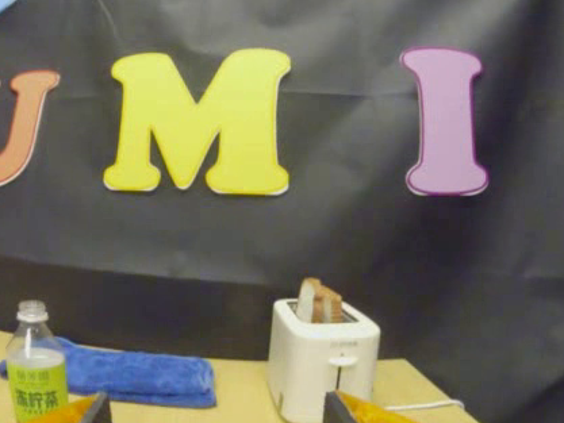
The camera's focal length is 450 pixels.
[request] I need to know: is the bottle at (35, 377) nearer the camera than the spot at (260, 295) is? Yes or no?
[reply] Yes
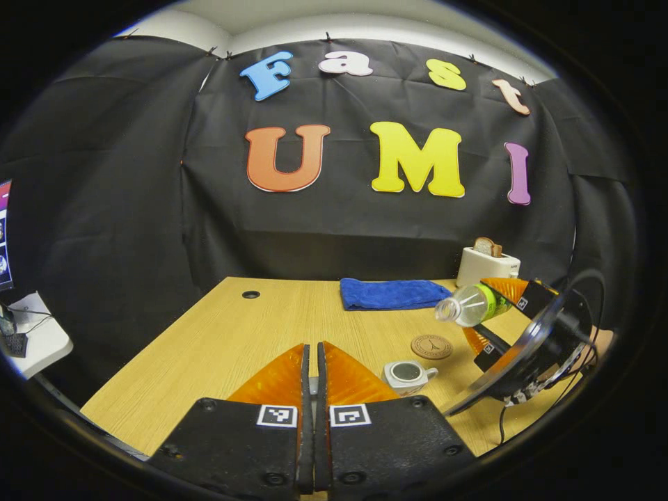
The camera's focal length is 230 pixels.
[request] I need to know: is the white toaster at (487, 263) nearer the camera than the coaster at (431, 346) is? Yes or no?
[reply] No
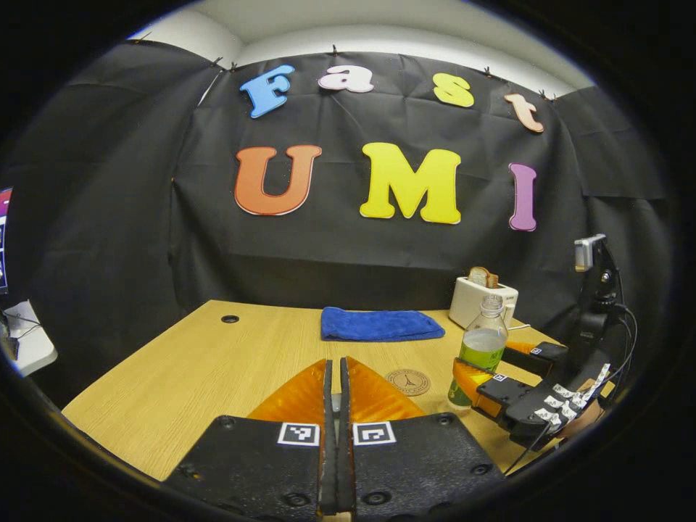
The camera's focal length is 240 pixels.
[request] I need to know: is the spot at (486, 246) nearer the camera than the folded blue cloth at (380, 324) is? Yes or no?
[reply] No
